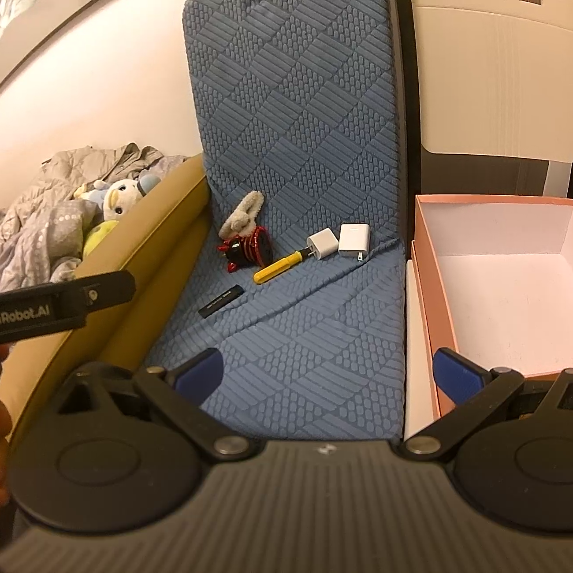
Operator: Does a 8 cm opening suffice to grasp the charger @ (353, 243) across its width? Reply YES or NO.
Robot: YES
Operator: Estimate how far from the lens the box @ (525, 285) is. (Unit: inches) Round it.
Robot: 18 in
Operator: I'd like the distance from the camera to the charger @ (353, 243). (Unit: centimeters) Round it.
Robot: 56 cm
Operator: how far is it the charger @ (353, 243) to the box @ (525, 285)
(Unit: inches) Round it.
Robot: 12 in
